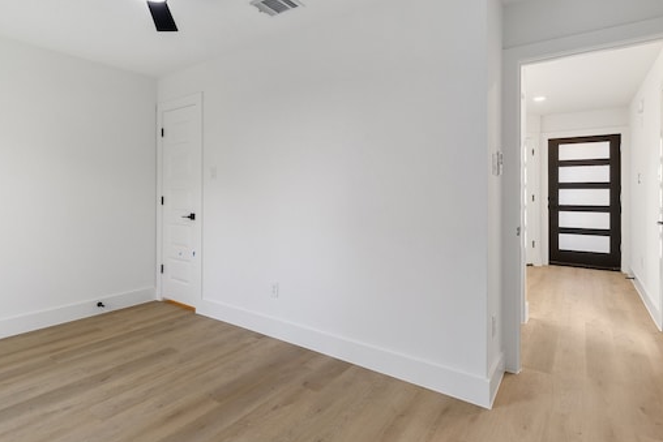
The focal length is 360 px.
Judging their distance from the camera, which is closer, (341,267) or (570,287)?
(341,267)

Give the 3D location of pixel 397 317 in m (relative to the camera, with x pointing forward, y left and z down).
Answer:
(2.55, -0.45, 0.65)

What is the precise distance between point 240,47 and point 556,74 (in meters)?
3.60

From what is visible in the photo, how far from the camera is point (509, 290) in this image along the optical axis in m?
2.59

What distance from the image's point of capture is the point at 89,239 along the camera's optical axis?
369 cm

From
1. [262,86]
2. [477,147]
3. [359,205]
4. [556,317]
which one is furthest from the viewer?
[556,317]

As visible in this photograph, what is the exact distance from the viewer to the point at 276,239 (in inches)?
125

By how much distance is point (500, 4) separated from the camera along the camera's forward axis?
245 cm

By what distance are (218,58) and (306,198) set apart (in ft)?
5.86

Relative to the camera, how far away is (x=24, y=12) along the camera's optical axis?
256 centimetres

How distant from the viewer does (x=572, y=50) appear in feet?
7.57

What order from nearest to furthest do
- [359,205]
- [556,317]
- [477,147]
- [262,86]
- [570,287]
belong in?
[477,147] → [359,205] → [262,86] → [556,317] → [570,287]

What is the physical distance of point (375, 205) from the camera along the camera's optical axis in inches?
103

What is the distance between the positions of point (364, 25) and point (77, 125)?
117 inches

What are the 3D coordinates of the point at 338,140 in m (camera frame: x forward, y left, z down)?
(2.76, -0.05, -0.63)

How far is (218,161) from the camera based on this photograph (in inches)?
140

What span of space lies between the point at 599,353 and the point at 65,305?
4.69m

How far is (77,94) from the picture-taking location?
3.50 meters

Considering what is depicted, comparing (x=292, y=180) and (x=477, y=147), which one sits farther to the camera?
(x=292, y=180)

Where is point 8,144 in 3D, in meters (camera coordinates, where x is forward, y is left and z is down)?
(3.09, 2.85, -0.69)

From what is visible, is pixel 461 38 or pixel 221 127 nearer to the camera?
pixel 461 38

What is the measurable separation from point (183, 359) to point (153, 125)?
9.00 feet

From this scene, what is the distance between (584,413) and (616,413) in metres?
0.19
